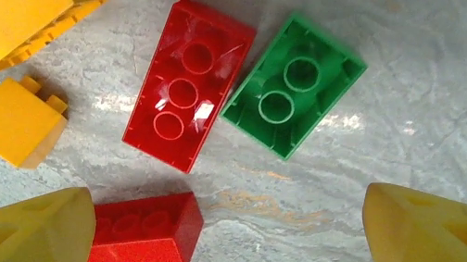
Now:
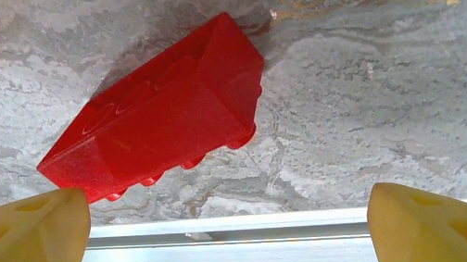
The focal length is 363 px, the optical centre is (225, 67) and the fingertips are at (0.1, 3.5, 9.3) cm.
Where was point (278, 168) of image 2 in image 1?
out of view
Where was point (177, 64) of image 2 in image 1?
[158, 214]
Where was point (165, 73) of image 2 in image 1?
[149, 216]
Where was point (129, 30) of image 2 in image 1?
[135, 180]
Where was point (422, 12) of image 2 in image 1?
[289, 229]
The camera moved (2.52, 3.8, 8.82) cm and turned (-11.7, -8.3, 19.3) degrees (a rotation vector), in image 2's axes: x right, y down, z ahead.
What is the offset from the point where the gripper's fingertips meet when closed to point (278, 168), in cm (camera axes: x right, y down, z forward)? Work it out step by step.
In image 1: out of view, so can't triangulate
Depth ≈ 13.0 cm
Right of the camera = (x - centre x) · depth / focal length = (278 - 225) · 13.0 / 363 = 1.9 cm
Down from the camera = (y - centre y) · depth / focal length = (168 - 67) · 13.0 / 363 = 3.6 cm
From the fingertips = (right, down, depth) - fingertips = (1.9, 3.6, 13.0) - (0.1, 3.5, 9.3) = (1.8, 0.1, 3.7) cm
Is that point where the fingertips would close? no
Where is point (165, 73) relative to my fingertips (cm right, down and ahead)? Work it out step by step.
In image 1: (149, 216)
Lens distortion: small
Without the rotation = (149, 216) rotated by (11.7, 8.3, -19.3) degrees = (242, 142)
Disparity in x = 242 - 165 = 77 px
Pixels from centre = 242 - 225 = 17 px
Depth = (focal length · move right - pixels from centre · move ahead) / disparity = (363 · 2.52 - 17 · 8.82) / 77 = (914.76 - 149.94) / 77 = 764.82 / 77 = 9.9 cm
Right of the camera = (x - centre x) · depth / focal length = (165 - 225) · 9.9 / 363 = -1.6 cm
Down from the camera = (y - centre y) · depth / focal length = (73 - 67) · 9.9 / 363 = 0.2 cm
From the fingertips = (right, down, depth) - fingertips = (-1.6, 0.2, 9.9) - (0.1, 3.5, 9.3) = (-1.7, -3.3, 0.6) cm
Is that point where the fingertips would close? no
